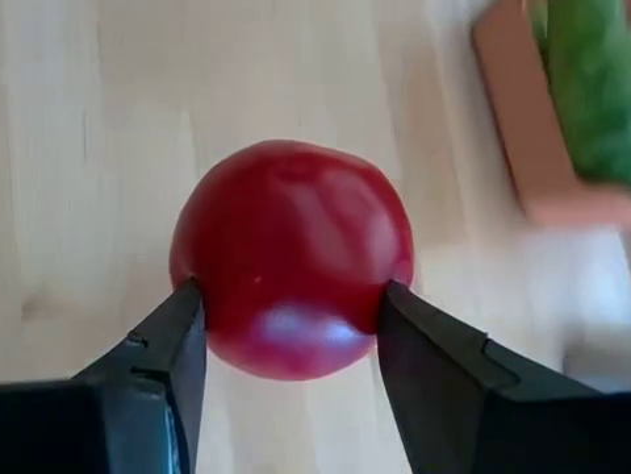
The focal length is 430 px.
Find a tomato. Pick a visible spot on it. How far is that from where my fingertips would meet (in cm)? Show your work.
Where the fingertips would meet: at (294, 311), depth ≈ 10.9 cm
Tomato: at (292, 245), depth ≈ 9.7 cm
Forward = object depth - fingertip depth = 9.7 - 10.9 = -1.2 cm
Right of the fingertips ≈ -0.2 cm
Down from the fingertips ≈ -1.7 cm
Distance = sqrt(forward^2 + right^2 + down^2) = sqrt((-1.2)^2 + (-0.2)^2 + (-1.7)^2) = 2.1 cm
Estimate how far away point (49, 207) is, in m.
0.212
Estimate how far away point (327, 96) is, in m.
0.273
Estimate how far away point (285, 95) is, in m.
0.263
